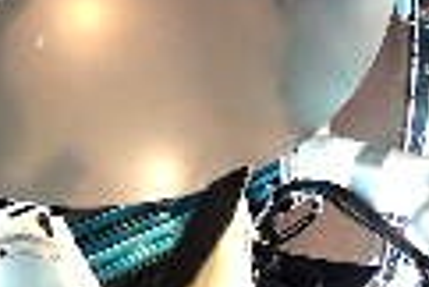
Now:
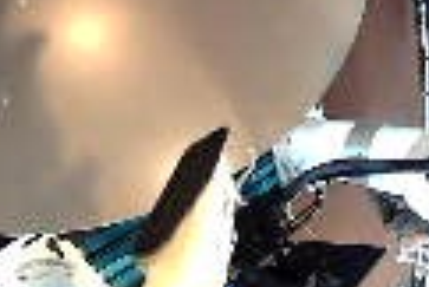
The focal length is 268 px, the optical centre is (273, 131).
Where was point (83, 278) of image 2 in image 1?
[69, 262]
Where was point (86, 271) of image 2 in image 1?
[74, 254]
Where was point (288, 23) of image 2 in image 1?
[326, 34]
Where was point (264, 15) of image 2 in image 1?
[308, 21]
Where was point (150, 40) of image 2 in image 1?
[207, 16]
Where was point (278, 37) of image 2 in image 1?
[316, 45]
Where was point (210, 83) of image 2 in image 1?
[252, 74]
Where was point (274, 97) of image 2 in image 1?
[302, 103]
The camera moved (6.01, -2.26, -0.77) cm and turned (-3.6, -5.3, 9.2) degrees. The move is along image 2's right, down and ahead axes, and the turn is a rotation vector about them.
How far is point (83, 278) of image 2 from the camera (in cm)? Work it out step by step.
In image 1: (69, 262)
Lens distortion: too large to triangulate
Depth ≈ 25.1 cm
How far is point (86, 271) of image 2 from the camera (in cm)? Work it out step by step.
In image 1: (74, 254)
Lens distortion: too large to triangulate
Depth ≈ 25.4 cm
